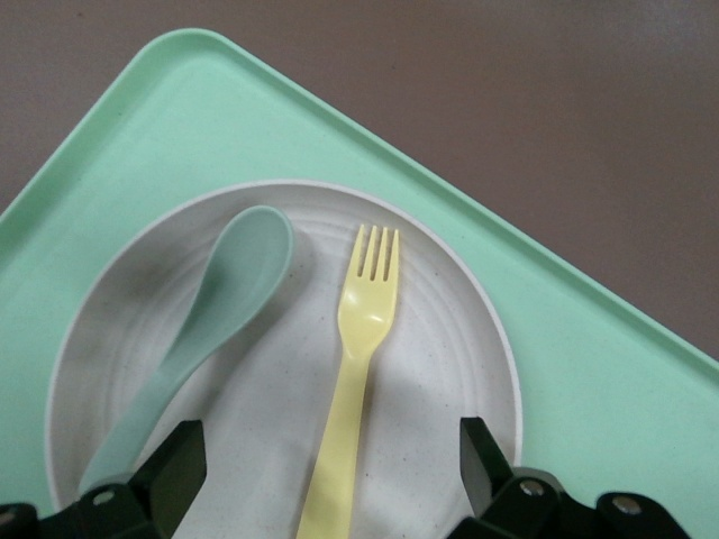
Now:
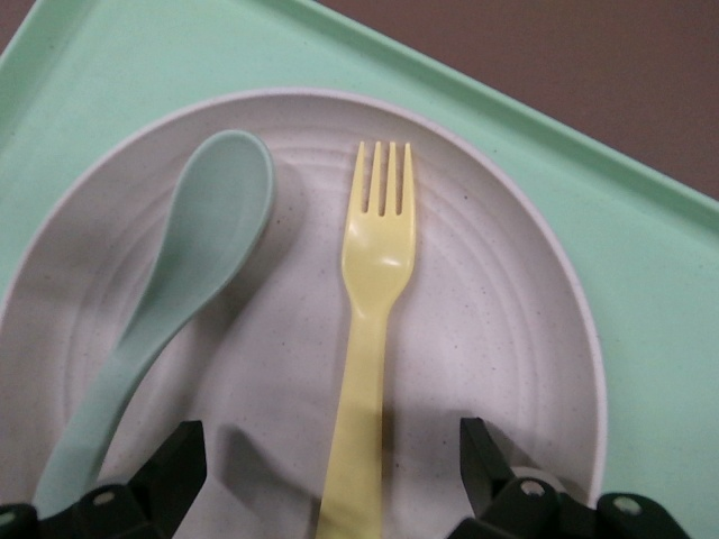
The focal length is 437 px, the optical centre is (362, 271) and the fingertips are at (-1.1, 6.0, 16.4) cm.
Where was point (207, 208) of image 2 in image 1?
[237, 261]
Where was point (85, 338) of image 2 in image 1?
[127, 353]
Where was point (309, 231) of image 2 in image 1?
[314, 285]
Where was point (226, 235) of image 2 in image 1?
[250, 283]
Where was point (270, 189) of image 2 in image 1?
[289, 254]
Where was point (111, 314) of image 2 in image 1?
[148, 336]
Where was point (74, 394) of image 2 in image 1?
[114, 398]
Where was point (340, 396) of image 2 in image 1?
[328, 417]
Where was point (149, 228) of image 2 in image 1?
[188, 270]
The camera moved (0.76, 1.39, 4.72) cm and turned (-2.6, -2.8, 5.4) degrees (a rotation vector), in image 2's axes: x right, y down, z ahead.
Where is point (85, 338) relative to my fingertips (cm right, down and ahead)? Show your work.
Match in image 1: (127, 353)
Lens distortion: small
Corrected for the turn = (127, 353) rotated by (2.6, 2.8, -5.4) degrees = (163, 351)
Parallax in x = 163 - 85 = 78 px
Pixels from centre = 163 - 362 = -199 px
Depth = (focal length * move right - pixels from centre * move ahead) / parallax = (437 * 0.76 - (-199) * 4.72) / 78 = (332.12 - (-939.28)) / 78 = 1271.4 / 78 = 16.3 cm
Right of the camera = (x - centre x) * depth / focal length = (85 - 362) * 16.3 / 437 = -10.3 cm
Down from the camera = (y - centre y) * depth / focal length = (338 - 271) * 16.3 / 437 = 2.5 cm
From the fingertips = (right, down, depth) - fingertips = (-10.3, 2.5, 16.3) - (-1.1, 6.0, 16.4) = (-9.2, -3.5, -0.1) cm
Between the fingers? no
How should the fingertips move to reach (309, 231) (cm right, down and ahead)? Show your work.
Match in image 1: (314, 285)
Lens distortion: small
Corrected for the turn = (314, 285) rotated by (2.6, 2.8, -5.4) degrees = (336, 269)
Parallax in y = 269 - 231 = 38 px
Pixels from centre = 269 - 271 = -2 px
Depth = (focal length * move down - pixels from centre * move ahead) / parallax = (437 * 1.39 - (-2) * 4.72) / 38 = (607.43 - (-9.44)) / 38 = 616.87 / 38 = 16.2 cm
Right of the camera = (x - centre x) * depth / focal length = (309 - 362) * 16.2 / 437 = -2.0 cm
Down from the camera = (y - centre y) * depth / focal length = (231 - 271) * 16.2 / 437 = -1.5 cm
From the fingertips = (right, down, depth) - fingertips = (-2.0, -1.5, 16.2) - (-1.1, 6.0, 16.4) = (-0.9, -7.5, -0.2) cm
Between the fingers? no
